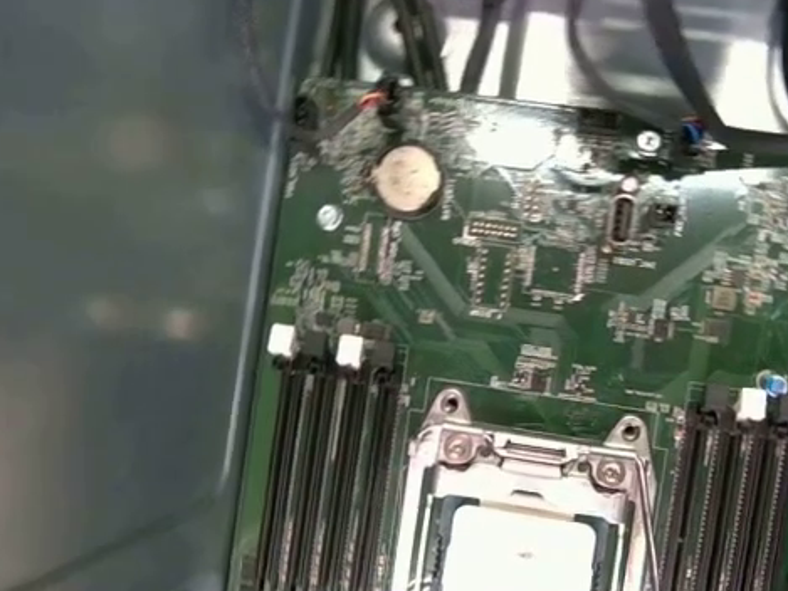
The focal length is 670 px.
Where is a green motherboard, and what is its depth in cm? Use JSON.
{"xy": [619, 281], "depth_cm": 20.3}
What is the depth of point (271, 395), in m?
0.207
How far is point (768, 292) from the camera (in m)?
0.200
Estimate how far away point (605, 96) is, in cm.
21.6
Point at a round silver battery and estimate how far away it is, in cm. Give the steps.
Pixel: (404, 180)
Edge pixels: (386, 151), (431, 208)
Apparent size = sqrt((431 - 386)^2 + (208 - 151)^2) = 73 px
Actual size ≈ 2.2 cm
Depth = focal length * actual size / apparent size = 670 * 2.2 / 73 = 20.2 cm
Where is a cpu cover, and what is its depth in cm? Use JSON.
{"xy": [526, 457], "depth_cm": 19.9}
